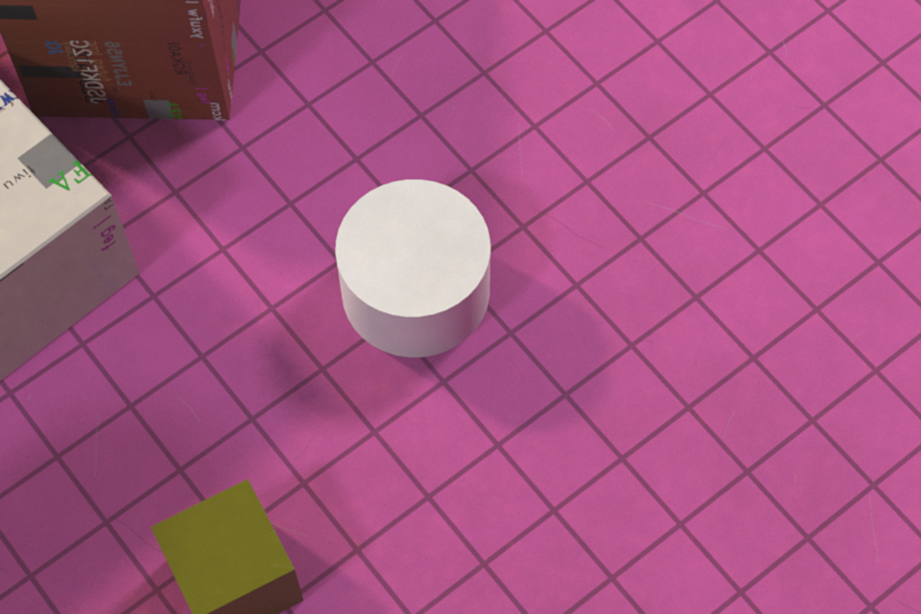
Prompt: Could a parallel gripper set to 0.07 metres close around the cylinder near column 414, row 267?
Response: Yep

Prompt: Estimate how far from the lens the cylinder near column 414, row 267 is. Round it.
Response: Approximately 0.55 metres

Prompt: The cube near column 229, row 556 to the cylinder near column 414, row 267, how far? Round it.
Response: Approximately 0.10 metres

